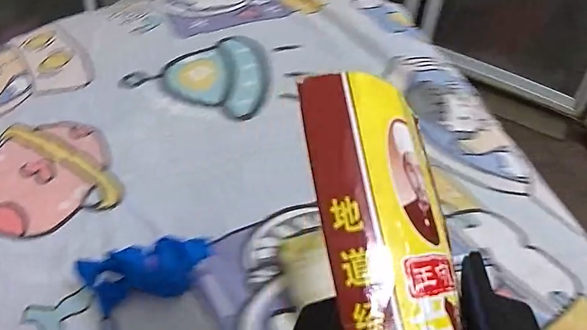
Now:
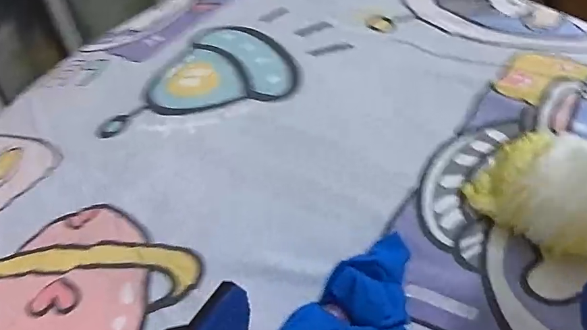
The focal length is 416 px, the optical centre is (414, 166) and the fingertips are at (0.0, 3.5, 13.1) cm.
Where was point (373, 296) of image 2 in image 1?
[164, 260]
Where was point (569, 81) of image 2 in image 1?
[445, 206]
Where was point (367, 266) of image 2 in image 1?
[177, 245]
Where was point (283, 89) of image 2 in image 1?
[243, 113]
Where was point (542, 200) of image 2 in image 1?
[307, 274]
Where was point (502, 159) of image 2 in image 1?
[316, 235]
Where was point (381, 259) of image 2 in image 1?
[188, 246]
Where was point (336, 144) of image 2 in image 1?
[239, 170]
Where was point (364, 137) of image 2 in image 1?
[259, 174]
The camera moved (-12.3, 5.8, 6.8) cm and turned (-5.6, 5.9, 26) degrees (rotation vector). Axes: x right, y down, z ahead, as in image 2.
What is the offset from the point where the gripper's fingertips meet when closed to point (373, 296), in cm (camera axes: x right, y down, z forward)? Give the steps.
In image 1: (164, 260)
Lens distortion: too large to triangulate
Depth by eye ≈ 14.5 cm
Right of the camera ≈ -1.5 cm
Down from the camera ≈ 4.7 cm
From the fingertips = (right, down, depth) - fingertips = (-1.5, 4.7, 14.5) - (0.0, 3.5, 13.1) = (-1.5, 1.2, 1.4) cm
Between the fingers? maybe
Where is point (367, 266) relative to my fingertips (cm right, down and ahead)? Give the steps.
In image 1: (177, 245)
Lens distortion: too large to triangulate
Depth by eye ≈ 15.4 cm
Right of the camera = (x - centre x) * depth / focal length = (367 - 414) * 15.4 / 416 = -1.7 cm
Down from the camera = (y - centre y) * depth / focal length = (266 - 166) * 15.4 / 416 = 3.7 cm
From the fingertips = (right, down, depth) - fingertips = (-1.7, 3.7, 15.4) - (0.0, 3.5, 13.1) = (-1.7, 0.2, 2.3) cm
Between the fingers? no
